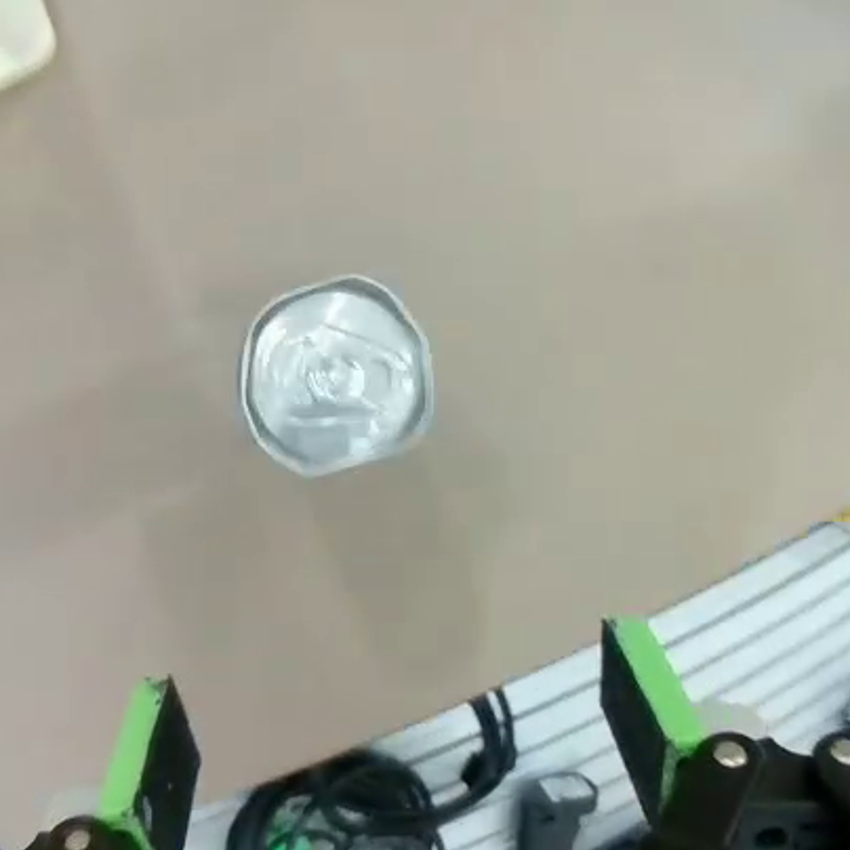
How wide does the hand have to open to take the silver-topped can near (335, 369), in centimeters? No need to be exact.
Just about 5 centimeters.
depth of the silver-topped can near (335, 369)
[centimeters] No need to be exact.
It's about 19 centimeters away.
